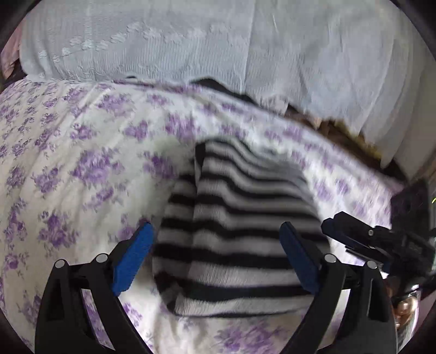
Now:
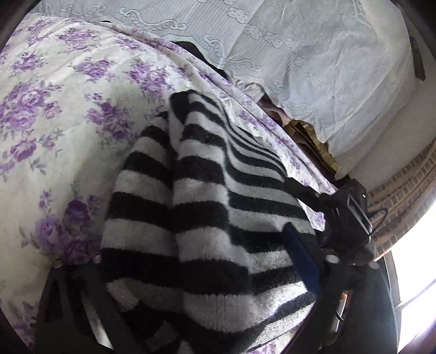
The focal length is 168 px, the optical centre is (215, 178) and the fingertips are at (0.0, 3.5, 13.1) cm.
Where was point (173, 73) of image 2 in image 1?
[200, 114]
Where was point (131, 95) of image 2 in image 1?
[170, 145]
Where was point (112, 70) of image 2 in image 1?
[152, 128]
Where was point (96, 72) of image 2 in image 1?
[139, 134]
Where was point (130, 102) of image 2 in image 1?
[171, 151]
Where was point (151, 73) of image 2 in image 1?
[181, 122]
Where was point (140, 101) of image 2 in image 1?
[178, 148]
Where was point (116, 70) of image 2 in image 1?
[154, 127]
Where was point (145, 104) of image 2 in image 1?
[183, 149]
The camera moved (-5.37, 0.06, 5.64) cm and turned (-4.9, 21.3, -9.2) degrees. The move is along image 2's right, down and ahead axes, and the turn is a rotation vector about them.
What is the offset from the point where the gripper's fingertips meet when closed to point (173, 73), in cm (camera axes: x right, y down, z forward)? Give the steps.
Match in image 1: (200, 114)
Lens distortion: too large to triangulate
Estimated depth: about 22.2 cm
Right of the camera: about -6.6 cm
Down from the camera: about -16.6 cm
Offset = (right, down, depth) - fingertips = (-6.6, -16.6, 22.2) - (0.0, 3.5, 13.1) = (-6.6, -20.1, 9.1) cm
Between the fingers? no
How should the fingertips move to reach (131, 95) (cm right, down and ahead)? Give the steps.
Match in image 1: (170, 145)
Lens distortion: too large to triangulate
Estimated depth: about 14.3 cm
Right of the camera: about -8.8 cm
Down from the camera: about -8.6 cm
Offset = (right, down, depth) - fingertips = (-8.8, -8.6, 14.3) - (0.0, 3.5, 13.1) = (-8.8, -12.1, 1.2) cm
Between the fingers? no
